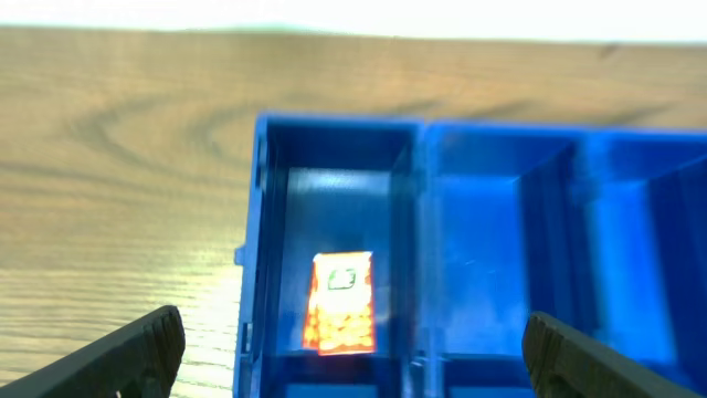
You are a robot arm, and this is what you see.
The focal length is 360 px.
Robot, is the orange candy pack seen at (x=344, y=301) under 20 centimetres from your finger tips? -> yes
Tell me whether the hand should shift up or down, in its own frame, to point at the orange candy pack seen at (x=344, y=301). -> down
